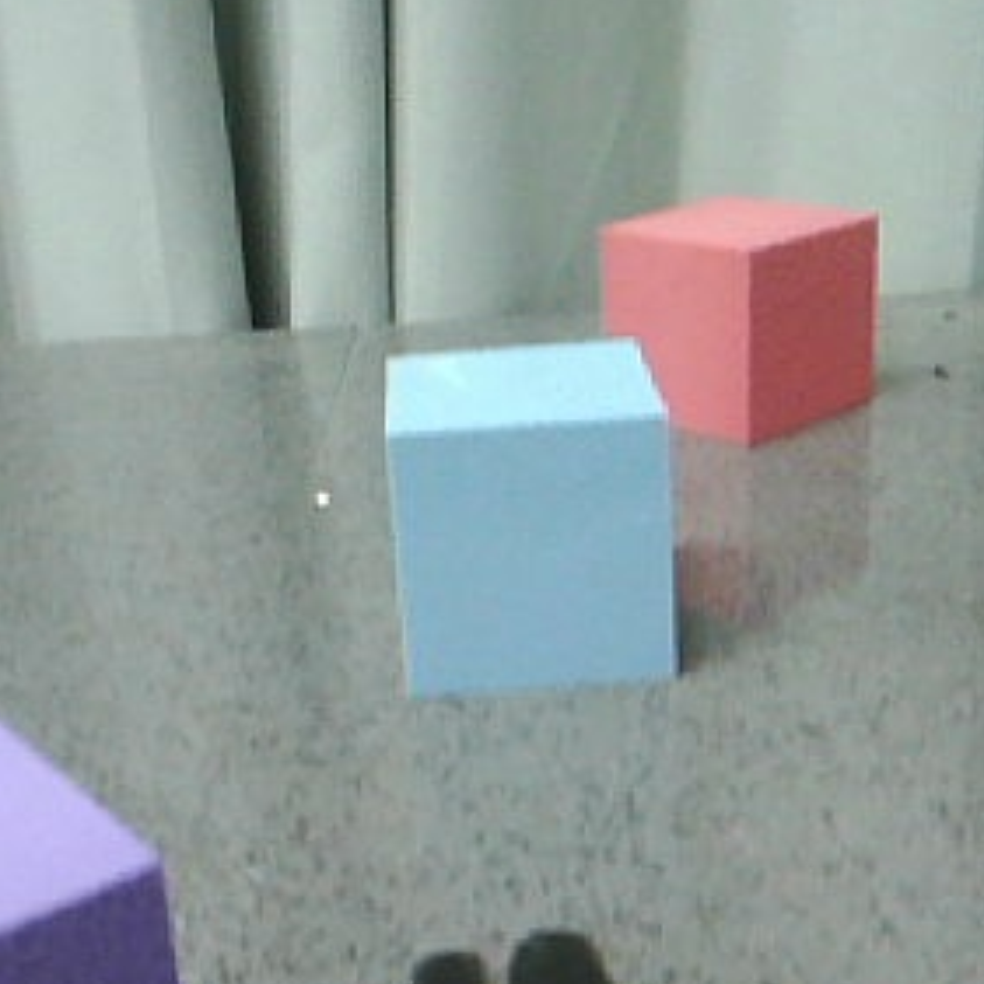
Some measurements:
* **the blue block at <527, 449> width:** 5.8 cm
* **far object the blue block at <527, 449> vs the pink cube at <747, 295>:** the pink cube
